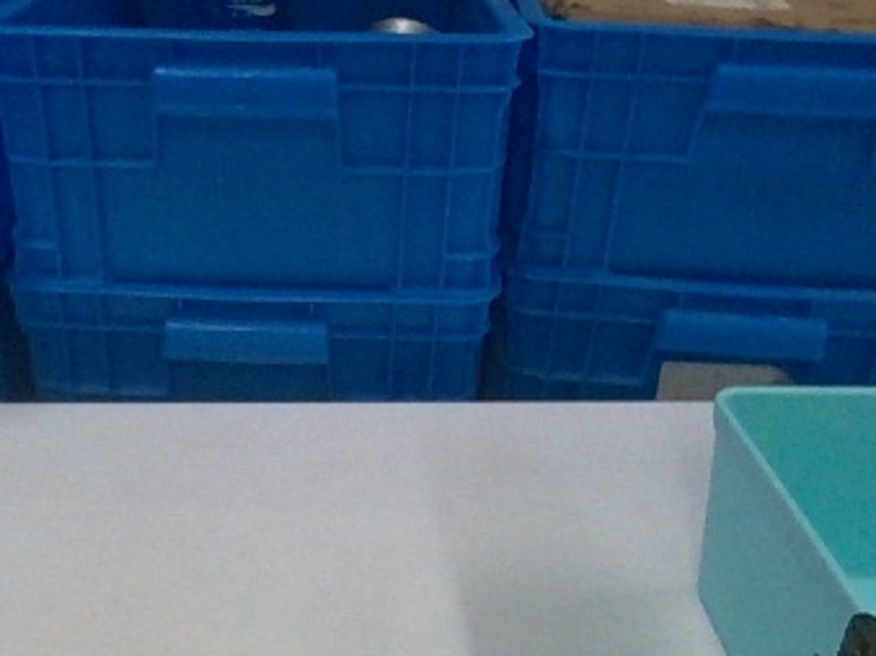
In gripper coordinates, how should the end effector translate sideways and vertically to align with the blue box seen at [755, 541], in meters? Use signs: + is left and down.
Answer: (-0.165, 0.183)
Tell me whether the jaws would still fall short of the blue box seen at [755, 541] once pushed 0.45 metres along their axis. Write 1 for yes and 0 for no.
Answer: 0
